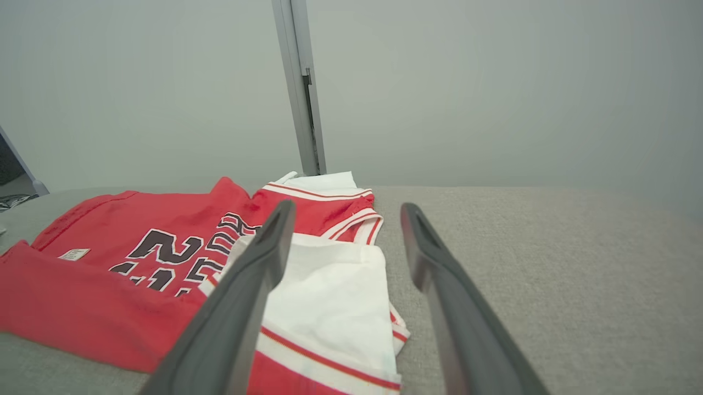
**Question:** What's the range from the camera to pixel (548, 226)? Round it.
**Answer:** 28 cm.

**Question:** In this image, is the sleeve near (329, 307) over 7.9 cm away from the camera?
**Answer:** Yes.

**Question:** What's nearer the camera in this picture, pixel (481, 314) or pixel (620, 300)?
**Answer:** Pixel (481, 314).

